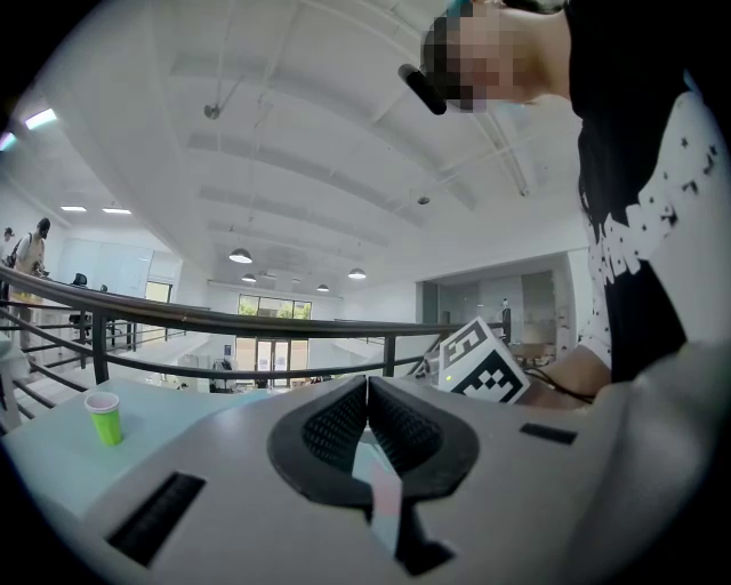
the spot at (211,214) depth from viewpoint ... 3.8 meters
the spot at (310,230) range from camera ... 5.2 meters
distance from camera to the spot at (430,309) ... 5.3 meters
